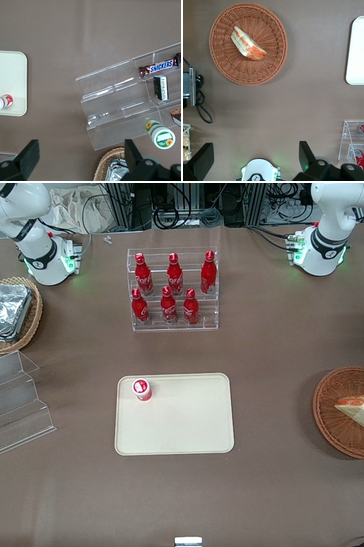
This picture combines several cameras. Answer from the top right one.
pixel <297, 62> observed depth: 605 mm
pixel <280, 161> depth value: 739 mm
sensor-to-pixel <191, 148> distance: 742 mm
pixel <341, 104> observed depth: 643 mm
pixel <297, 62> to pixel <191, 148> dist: 672 mm
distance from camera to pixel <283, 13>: 559 mm
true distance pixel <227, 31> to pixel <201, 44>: 128 mm
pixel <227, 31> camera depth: 572 mm
